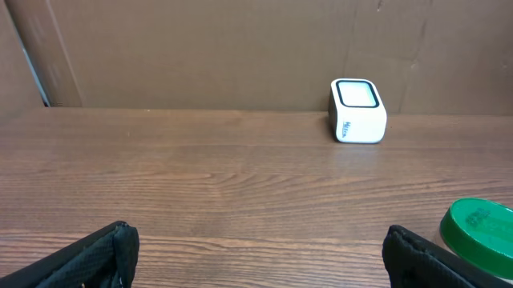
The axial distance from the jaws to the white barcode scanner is 0.38 m.
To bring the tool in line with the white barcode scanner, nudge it right.
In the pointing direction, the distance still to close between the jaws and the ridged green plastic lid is 0.09 m.
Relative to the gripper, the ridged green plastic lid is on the right.
